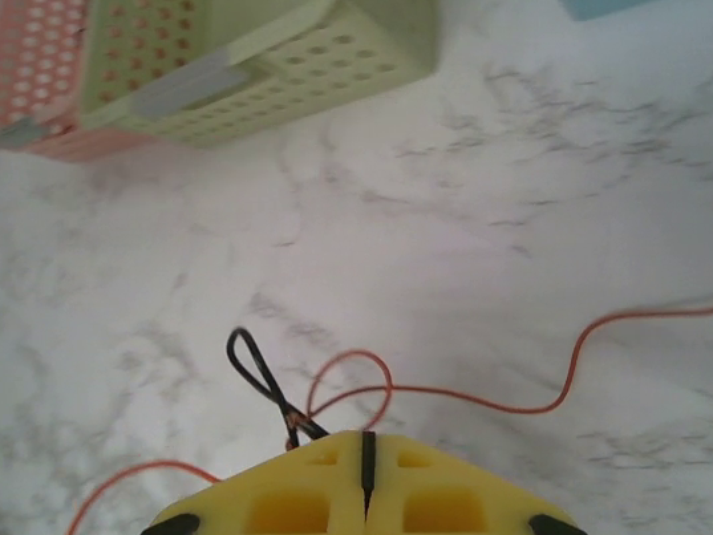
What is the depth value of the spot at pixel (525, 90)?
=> 22.3 centimeters
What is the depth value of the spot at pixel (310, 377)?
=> 27.8 centimeters
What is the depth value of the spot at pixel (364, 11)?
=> 20.1 centimeters
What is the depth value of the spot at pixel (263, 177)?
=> 32.6 centimeters
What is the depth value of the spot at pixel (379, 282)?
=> 25.8 centimeters
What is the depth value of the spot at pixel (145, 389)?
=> 37.5 centimeters
